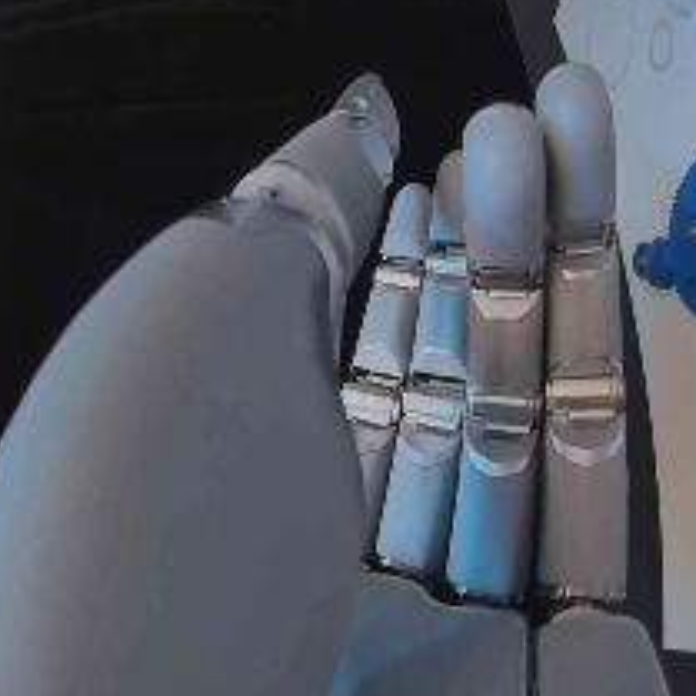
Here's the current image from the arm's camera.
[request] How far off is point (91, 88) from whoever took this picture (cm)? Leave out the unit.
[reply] 83.8
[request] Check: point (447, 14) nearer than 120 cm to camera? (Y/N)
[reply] Y.
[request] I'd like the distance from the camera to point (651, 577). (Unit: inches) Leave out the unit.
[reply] 8.4
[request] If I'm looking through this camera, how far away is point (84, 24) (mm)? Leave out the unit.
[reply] 884
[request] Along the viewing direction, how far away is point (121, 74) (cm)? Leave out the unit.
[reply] 84.8
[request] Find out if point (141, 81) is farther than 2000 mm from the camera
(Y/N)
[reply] N.
